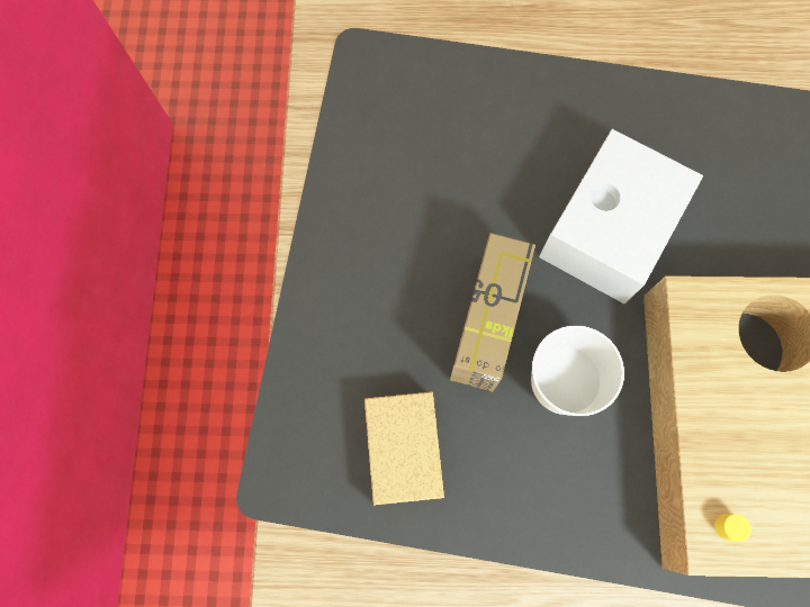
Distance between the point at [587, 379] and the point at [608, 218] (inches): 4
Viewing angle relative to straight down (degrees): 15
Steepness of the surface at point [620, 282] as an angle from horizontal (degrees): 90
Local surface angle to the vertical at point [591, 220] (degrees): 90
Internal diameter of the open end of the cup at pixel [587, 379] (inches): 2
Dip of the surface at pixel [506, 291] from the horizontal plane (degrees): 0
